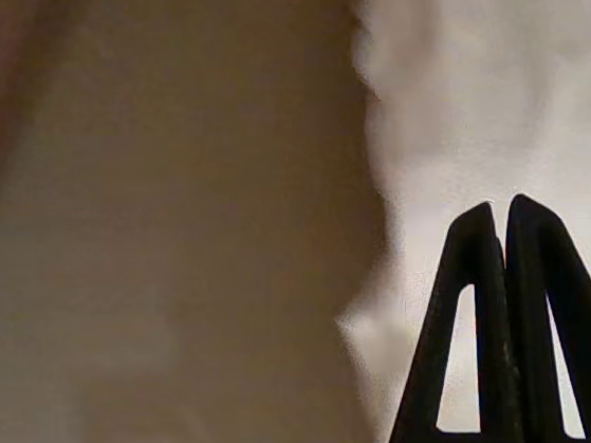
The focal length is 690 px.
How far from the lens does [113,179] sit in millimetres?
1279

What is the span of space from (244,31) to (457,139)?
1.065m

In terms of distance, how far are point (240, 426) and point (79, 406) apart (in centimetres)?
22.2

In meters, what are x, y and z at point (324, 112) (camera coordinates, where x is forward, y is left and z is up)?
(1.373, -0.060, 0.212)

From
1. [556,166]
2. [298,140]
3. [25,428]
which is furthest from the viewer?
[298,140]

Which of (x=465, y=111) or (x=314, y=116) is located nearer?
(x=465, y=111)

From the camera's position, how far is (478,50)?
1.914 ft

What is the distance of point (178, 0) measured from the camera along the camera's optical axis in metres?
1.588

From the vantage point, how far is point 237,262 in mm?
1168

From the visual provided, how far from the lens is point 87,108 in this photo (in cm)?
138.2

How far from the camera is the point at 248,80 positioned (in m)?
1.428

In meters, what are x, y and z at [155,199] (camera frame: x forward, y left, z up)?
(1.251, 0.229, 0.036)

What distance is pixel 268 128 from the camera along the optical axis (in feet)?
4.428

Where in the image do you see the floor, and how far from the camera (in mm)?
(133, 288), 1142 mm

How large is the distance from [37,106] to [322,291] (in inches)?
25.58

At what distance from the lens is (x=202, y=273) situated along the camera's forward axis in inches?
45.57

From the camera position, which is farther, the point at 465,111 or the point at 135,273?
the point at 135,273

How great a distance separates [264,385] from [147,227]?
35.1cm
